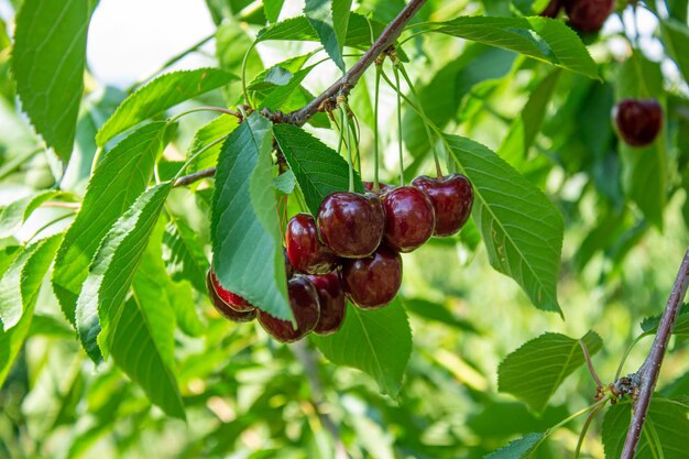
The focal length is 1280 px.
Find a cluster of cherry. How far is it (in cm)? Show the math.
Pixel: (352, 251)
Opposite edges: (231, 319), (467, 181)
Apparent size = √((467 − 231)² + (319 − 181)²) = 273 px
True size ≈ 10.0 cm
Depth = focal length × true size / apparent size = 1280 × 10.0 / 273 = 46.9 cm
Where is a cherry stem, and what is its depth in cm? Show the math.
Pixel: (375, 127)
Opposite edges: (374, 190), (376, 62)
Apparent size = √((376 − 374)² + (190 − 62)²) = 128 px
True size ≈ 5.0 cm
Depth = focal length × true size / apparent size = 1280 × 5.0 / 128 = 50.0 cm
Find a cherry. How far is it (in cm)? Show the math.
Pixel: (351, 223)
Opposite edges: (319, 208), (382, 238)
Apparent size = √((382 − 319)² + (238 − 208)²) = 70 px
True size ≈ 2.4 cm
Depth = focal length × true size / apparent size = 1280 × 2.4 / 70 = 43.9 cm
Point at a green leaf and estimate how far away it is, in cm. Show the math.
Pixel: (250, 220)
Opposite edges: (245, 119), (256, 306)
Apparent size = √((256 − 245)² + (306 − 119)²) = 187 px
True size ≈ 6.0 cm
Depth = focal length × true size / apparent size = 1280 × 6.0 / 187 = 41.1 cm
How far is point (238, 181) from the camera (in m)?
0.434
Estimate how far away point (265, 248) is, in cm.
39.6
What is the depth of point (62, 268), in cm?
51.0
